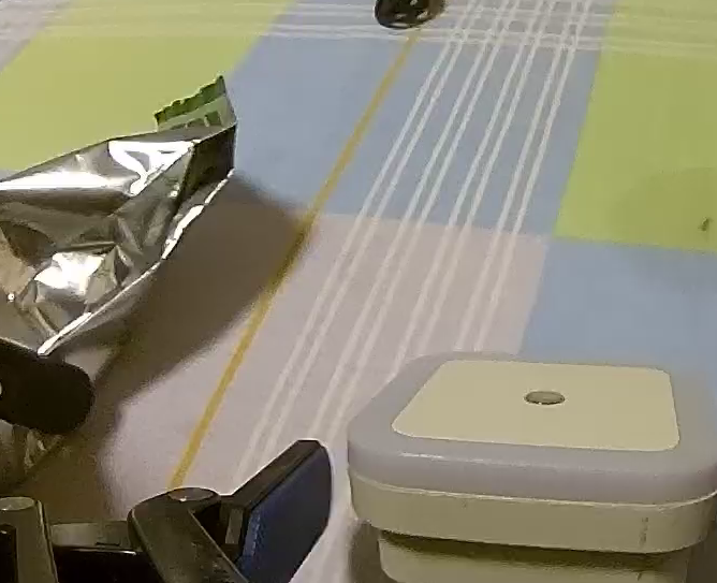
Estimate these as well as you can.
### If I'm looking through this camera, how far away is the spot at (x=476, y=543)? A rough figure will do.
About 11 cm from the camera.

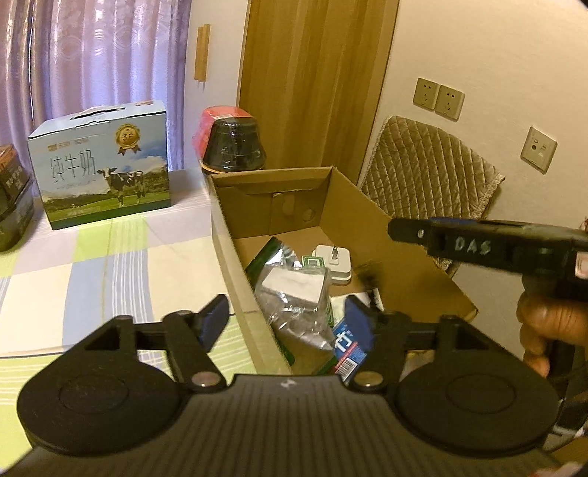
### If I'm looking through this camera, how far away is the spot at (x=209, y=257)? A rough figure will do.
About 43 cm from the camera.

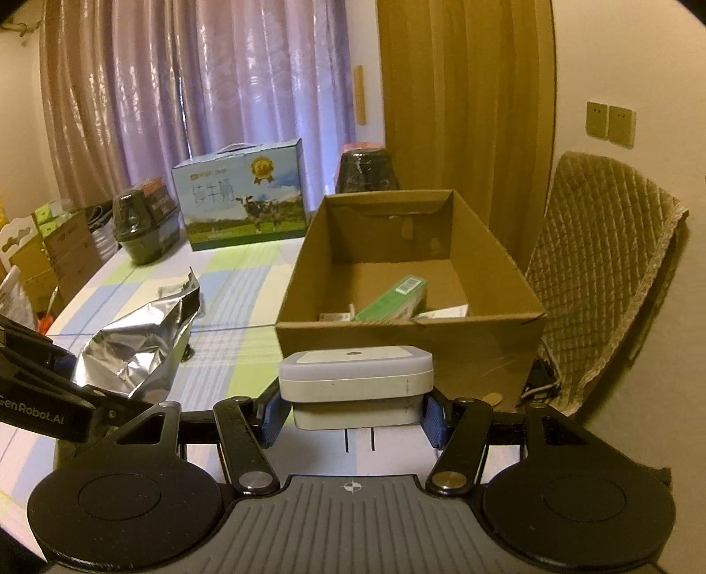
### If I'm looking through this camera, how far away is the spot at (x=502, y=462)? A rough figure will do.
About 25 cm from the camera.

